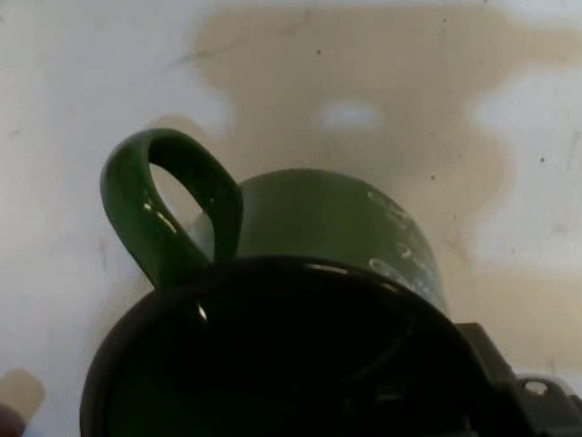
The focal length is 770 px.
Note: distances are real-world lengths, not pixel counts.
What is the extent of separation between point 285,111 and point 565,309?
0.11 metres

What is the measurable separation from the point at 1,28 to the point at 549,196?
17.9 centimetres

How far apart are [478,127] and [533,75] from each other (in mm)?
22

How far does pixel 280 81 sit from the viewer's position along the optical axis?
24.3 cm

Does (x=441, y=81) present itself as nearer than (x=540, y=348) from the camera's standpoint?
Yes

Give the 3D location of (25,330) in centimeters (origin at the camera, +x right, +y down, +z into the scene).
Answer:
(-9.3, 4.0, 27.6)

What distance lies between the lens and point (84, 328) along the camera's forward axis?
10.78 inches

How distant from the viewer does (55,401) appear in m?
0.28

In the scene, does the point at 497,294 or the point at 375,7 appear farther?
the point at 497,294

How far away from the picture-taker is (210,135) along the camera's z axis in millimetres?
250

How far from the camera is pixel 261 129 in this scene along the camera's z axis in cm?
24.8

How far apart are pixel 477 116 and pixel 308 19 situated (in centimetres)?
6.0

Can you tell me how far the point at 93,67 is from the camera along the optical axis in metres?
0.25

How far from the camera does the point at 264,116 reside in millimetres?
247

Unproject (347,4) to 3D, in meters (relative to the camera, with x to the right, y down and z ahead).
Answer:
(0.017, -0.064, 0.235)

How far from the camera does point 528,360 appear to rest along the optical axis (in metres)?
0.26

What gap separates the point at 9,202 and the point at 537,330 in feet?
0.59

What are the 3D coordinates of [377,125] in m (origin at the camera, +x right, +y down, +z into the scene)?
(0.027, -0.029, 0.244)

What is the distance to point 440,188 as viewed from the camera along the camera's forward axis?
0.25 metres

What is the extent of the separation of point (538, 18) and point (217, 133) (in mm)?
104

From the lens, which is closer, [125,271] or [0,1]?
[0,1]
